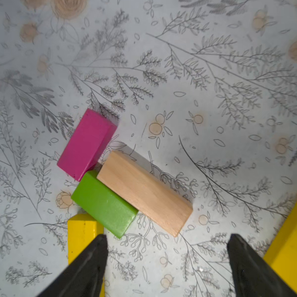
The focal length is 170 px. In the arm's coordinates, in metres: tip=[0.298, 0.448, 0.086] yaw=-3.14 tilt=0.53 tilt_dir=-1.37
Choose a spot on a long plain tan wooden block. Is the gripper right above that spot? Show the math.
Long plain tan wooden block: at (144, 192)
Where the gripper would land: (175, 212)
Offset right in the image ≈ -0.028 m
Offset up in the image ≈ 0.016 m
Image right, in the arm's axes = (cos(yaw), sin(yaw)) = (cos(-3.14), sin(-3.14)) = (-1.000, -0.002)
Image up, in the arm's axes = (-sin(yaw), cos(yaw)) = (0.002, -1.000)
Move = offset right × image right + offset up × image up = -0.028 × (-1.000, -0.002) + 0.016 × (0.002, -1.000) = (0.028, -0.016) m
Target = tip + move = (0.298, 0.448) + (0.028, -0.016) = (0.326, 0.432) m
Distance to move = √(0.028² + (-0.016)²) = 0.032 m
Lined up (within 0.02 m)? 0.032 ≥ 0.02, so no
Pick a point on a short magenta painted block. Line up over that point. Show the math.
Short magenta painted block: at (87, 145)
Where the gripper would land: (175, 212)
Offset right in the image ≈ -0.084 m
Offset up in the image ≈ 0.056 m
Image right, in the arm's axes = (cos(yaw), sin(yaw)) = (cos(-3.14), sin(-3.14)) = (-1.000, -0.002)
Image up, in the arm's axes = (-sin(yaw), cos(yaw)) = (0.002, -1.000)
Move = offset right × image right + offset up × image up = -0.084 × (-1.000, -0.002) + 0.056 × (0.002, -1.000) = (0.084, -0.056) m
Target = tip + move = (0.298, 0.448) + (0.084, -0.056) = (0.382, 0.392) m
Distance to move = √(0.084² + (-0.056)²) = 0.101 m
Lined up before moving (within 0.02 m)? 0.101 ≥ 0.02, so no
